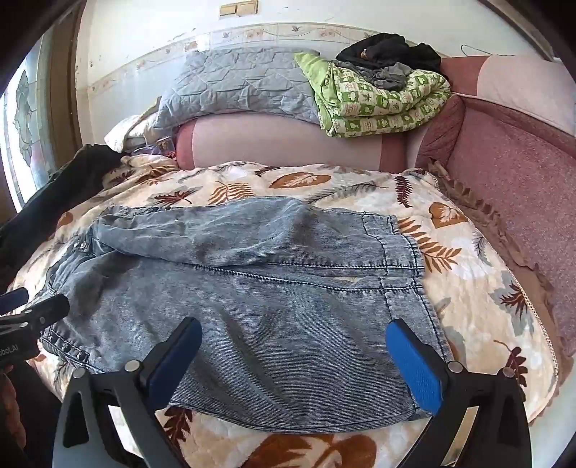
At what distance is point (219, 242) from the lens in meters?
0.285

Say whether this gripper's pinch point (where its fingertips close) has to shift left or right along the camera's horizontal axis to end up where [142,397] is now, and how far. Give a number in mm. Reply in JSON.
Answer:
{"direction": "left", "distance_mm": 47}

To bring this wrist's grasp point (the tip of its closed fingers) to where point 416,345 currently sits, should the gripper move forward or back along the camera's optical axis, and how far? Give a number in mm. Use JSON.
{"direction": "back", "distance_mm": 51}

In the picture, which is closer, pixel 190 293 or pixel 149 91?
pixel 190 293

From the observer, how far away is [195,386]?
0.150 metres

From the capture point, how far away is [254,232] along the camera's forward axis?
0.313 m

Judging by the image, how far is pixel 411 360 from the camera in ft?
0.247

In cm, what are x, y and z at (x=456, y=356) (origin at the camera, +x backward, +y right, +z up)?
(-17.3, 17.9, -11.1)

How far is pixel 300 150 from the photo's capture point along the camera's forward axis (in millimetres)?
625

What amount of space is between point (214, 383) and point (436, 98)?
0.846m

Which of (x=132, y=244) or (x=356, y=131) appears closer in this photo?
(x=132, y=244)

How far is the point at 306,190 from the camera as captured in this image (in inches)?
18.75

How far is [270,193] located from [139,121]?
0.685m

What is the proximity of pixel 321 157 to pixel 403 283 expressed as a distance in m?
0.508

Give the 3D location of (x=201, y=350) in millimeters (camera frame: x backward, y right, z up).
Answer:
(-181, -84, -90)

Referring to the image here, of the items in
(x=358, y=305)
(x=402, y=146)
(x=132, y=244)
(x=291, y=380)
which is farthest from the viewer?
(x=402, y=146)

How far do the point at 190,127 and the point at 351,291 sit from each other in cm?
73.5

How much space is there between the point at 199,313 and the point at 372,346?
17.7cm

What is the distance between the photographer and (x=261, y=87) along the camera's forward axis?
0.518 metres

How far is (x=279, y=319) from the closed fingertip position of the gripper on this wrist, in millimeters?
99

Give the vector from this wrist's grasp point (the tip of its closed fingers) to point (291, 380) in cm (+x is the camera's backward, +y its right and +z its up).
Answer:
(-4.0, -0.1, -7.2)

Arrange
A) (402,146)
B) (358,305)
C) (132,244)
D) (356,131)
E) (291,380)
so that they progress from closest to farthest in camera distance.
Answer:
(291,380) → (358,305) → (132,244) → (356,131) → (402,146)

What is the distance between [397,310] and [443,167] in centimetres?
56.8

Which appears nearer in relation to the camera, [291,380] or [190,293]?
[291,380]

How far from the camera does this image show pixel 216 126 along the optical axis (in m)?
0.609

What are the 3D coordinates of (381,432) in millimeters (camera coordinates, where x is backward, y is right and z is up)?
(-134, 77, -154)

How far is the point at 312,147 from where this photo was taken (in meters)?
0.618
